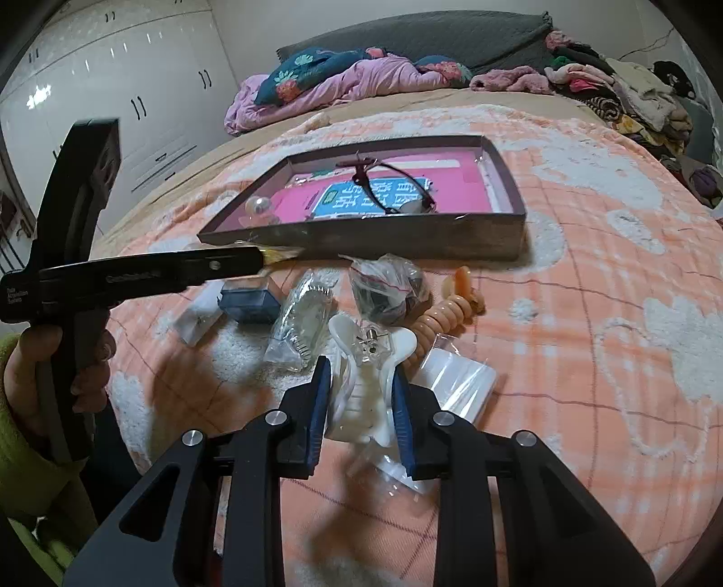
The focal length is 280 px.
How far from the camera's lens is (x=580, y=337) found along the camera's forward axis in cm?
12.5

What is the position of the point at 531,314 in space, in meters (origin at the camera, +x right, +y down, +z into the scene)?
(0.107, 0.011, 0.149)

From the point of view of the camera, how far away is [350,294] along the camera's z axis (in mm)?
201

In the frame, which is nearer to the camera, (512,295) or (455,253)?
(512,295)

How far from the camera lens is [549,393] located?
11.3 cm

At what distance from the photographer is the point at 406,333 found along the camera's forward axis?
0.403 ft

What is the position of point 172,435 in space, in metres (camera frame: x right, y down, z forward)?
(-0.138, 0.103, 0.152)

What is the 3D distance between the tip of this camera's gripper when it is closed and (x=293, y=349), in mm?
57

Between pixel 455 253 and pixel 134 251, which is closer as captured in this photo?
pixel 455 253

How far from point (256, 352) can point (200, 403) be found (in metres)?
0.058

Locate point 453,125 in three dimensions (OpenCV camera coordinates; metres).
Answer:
(0.203, -0.370, 0.490)

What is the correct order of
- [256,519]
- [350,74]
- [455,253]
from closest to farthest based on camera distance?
[256,519], [455,253], [350,74]

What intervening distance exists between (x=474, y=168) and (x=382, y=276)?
0.825 feet

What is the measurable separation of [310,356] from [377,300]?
55mm

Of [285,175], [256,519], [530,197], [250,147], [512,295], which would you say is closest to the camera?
[256,519]

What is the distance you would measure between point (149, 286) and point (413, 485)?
15.1 centimetres

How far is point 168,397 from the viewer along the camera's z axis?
17.6cm

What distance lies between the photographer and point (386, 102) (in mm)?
958

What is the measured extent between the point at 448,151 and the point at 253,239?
0.926 feet

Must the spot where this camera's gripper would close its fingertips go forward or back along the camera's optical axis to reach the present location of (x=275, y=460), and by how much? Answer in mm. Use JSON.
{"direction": "back", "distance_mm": 66}

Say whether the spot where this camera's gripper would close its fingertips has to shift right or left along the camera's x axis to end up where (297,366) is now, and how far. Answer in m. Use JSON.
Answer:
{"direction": "left", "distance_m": 0.040}

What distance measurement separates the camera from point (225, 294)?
0.196m

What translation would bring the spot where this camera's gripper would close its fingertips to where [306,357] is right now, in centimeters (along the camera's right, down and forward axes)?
(-3.4, 0.1, 3.7)

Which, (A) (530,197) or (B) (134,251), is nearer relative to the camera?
(A) (530,197)

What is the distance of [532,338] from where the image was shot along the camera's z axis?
0.455ft

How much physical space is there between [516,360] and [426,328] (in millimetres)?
56

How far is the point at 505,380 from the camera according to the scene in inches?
5.10
